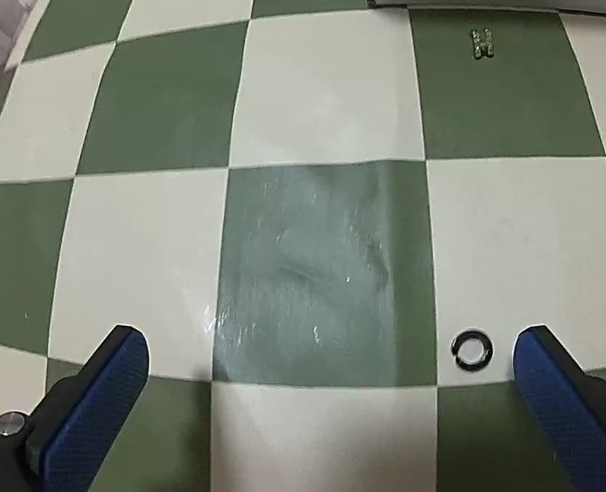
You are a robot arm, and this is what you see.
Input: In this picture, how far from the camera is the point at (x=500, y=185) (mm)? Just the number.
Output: 146
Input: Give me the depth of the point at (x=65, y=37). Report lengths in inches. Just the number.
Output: 8.3
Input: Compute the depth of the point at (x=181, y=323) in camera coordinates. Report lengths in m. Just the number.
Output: 0.151
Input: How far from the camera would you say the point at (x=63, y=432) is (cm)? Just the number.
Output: 7.2
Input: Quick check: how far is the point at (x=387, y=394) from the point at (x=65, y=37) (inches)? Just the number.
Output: 9.6
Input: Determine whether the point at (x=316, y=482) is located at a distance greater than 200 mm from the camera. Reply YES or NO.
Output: NO.
